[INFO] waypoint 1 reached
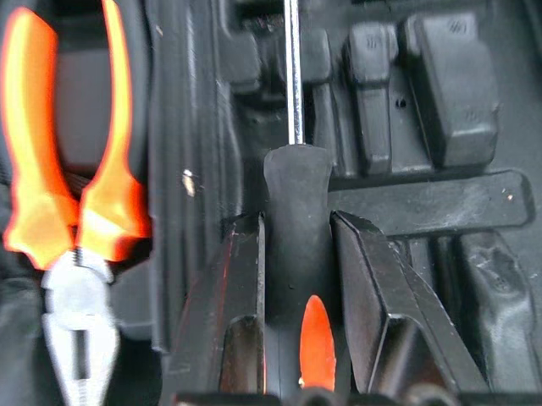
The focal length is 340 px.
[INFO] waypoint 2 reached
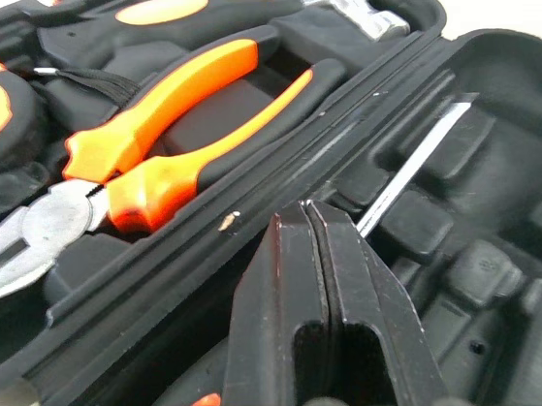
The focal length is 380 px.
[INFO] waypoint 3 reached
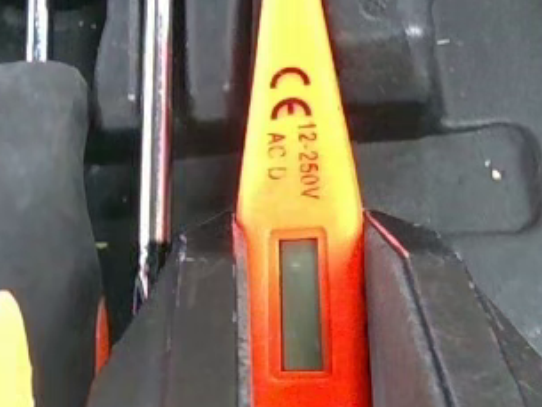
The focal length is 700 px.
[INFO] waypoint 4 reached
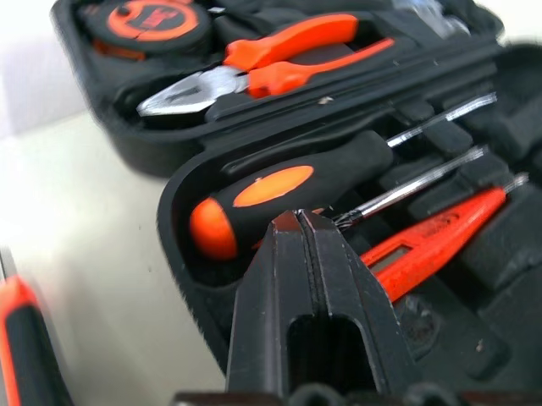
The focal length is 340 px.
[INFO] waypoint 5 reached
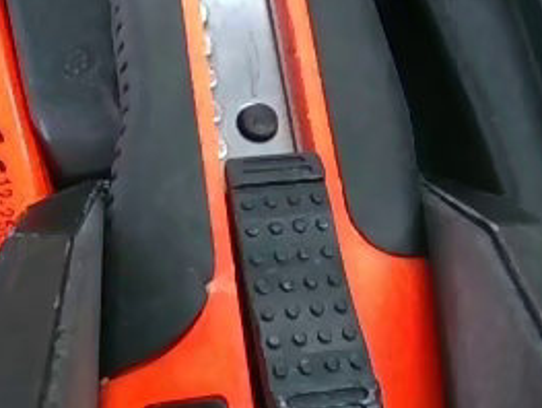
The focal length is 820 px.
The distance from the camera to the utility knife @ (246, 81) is 4.6 inches.
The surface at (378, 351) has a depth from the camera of 3.9 inches.
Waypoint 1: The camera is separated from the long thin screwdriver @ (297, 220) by 3.4 inches.
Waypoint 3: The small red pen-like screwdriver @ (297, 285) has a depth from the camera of 3.5 inches.
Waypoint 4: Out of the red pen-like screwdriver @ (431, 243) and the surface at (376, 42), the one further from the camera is the surface at (376, 42).
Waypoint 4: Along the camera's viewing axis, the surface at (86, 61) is 5.8 inches out.
